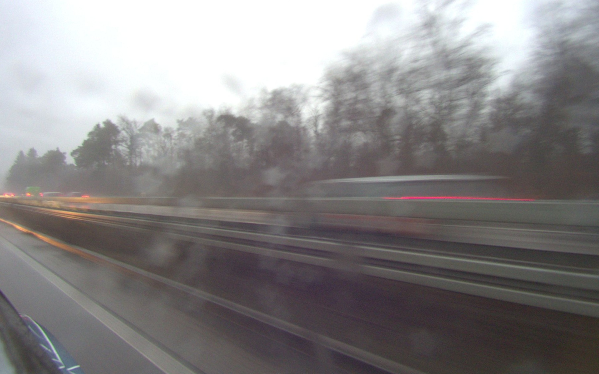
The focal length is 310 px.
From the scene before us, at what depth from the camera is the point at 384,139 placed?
31.5m

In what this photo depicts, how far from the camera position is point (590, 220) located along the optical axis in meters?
2.37

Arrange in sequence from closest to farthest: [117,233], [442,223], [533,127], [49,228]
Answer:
1. [442,223]
2. [117,233]
3. [49,228]
4. [533,127]

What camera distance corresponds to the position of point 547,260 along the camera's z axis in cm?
281

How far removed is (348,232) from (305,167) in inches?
139

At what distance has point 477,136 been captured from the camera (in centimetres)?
2797

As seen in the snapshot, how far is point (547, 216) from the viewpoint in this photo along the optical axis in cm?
255

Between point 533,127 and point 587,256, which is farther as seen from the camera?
point 533,127

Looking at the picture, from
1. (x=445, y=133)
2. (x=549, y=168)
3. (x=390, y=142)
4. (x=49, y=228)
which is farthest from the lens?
(x=445, y=133)

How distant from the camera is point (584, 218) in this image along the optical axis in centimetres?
240

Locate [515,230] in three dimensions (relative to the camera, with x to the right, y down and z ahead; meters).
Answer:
(1.91, 0.38, 2.69)

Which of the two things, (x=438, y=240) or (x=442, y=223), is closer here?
(x=442, y=223)

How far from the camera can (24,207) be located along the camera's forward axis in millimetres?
19791

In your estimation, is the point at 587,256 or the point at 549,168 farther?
the point at 549,168

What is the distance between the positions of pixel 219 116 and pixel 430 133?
96.4 feet

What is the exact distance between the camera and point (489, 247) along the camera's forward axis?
325 cm

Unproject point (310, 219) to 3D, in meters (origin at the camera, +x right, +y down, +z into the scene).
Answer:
(0.20, 0.43, 4.05)

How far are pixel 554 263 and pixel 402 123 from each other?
25463mm

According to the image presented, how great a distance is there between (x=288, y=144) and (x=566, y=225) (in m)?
43.9

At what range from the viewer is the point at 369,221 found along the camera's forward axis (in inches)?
141

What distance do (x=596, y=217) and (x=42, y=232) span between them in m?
14.2

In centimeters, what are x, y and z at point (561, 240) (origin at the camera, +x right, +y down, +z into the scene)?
(225, 45, 262)

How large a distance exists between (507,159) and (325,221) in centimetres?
382
